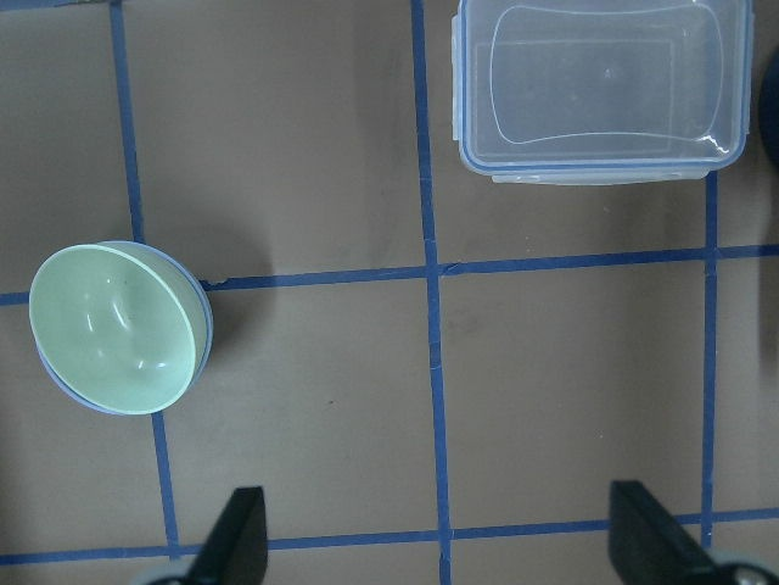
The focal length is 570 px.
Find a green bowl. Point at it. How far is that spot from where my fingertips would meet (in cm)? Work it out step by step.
Where the fingertips would meet: at (433, 496), depth ≈ 16.0 cm
Green bowl: at (119, 317), depth ≈ 47.5 cm
Forward = object depth − fingertip depth = 47.5 − 16.0 = 31.5 cm
Right of the fingertips ≈ -24.0 cm
Down from the fingertips ≈ -3.7 cm
Total distance = √(forward² + right² + down²) = √(31.5² + (-24.0)² + (-3.7)²) = 39.8 cm
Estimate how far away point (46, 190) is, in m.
0.47
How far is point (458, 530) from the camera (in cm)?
50.9
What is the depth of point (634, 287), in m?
0.48
